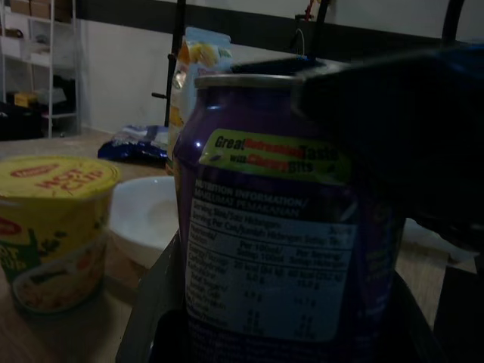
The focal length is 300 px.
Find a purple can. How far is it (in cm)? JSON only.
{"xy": [290, 240], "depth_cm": 5.4}
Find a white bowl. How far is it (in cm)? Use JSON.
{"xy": [144, 221], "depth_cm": 35.0}
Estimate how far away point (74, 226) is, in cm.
21.1
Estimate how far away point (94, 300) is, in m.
0.256
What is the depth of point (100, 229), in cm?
23.4
